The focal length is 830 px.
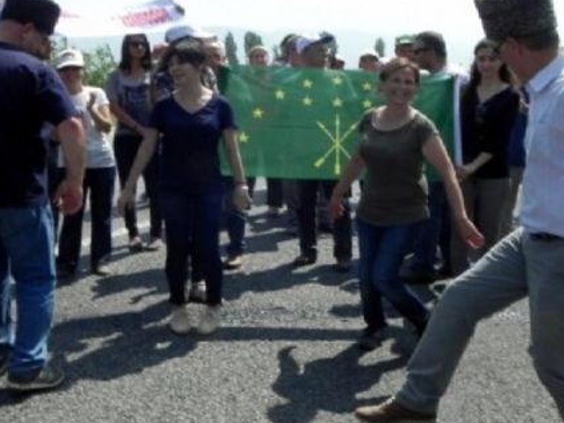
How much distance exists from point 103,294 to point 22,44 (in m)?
2.59

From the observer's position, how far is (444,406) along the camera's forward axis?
14.0ft

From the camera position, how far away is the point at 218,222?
5.48 metres

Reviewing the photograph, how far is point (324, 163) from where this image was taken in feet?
23.5

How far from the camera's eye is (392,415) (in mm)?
3749

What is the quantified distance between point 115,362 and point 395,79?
7.76 ft

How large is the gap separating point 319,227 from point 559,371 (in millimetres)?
5611

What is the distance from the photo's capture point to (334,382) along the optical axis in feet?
15.2

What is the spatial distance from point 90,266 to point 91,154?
1006 mm

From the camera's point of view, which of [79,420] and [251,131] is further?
[251,131]

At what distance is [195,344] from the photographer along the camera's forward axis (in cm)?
529

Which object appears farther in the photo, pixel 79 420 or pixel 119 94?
pixel 119 94

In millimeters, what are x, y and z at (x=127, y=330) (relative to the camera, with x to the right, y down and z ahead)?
(-1034, 795, 5601)

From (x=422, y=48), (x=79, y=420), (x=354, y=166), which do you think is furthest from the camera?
(x=422, y=48)

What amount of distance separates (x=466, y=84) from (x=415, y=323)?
2291 millimetres

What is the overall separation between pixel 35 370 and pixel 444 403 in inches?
85.4

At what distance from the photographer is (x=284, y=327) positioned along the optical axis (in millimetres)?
5629

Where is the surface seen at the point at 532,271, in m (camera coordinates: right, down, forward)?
(1.01, 0.24, 3.32)

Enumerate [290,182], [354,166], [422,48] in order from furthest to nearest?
1. [290,182]
2. [422,48]
3. [354,166]

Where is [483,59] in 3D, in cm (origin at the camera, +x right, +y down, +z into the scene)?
(148, -112, 606)

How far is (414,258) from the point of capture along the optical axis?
689cm

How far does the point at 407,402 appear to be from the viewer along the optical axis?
3.70 m

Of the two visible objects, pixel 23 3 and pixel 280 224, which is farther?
pixel 280 224
